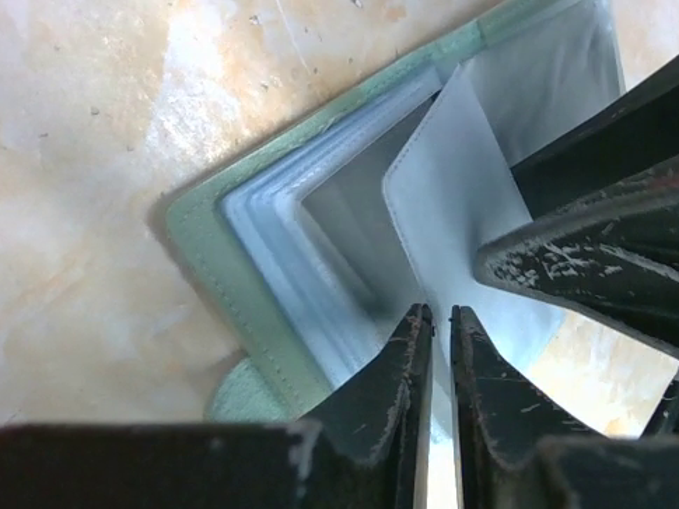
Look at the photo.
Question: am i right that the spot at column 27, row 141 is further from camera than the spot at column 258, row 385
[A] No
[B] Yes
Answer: [A]

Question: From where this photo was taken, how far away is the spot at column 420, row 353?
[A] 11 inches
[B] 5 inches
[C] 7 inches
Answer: [B]

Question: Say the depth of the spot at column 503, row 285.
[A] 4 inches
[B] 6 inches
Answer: [B]

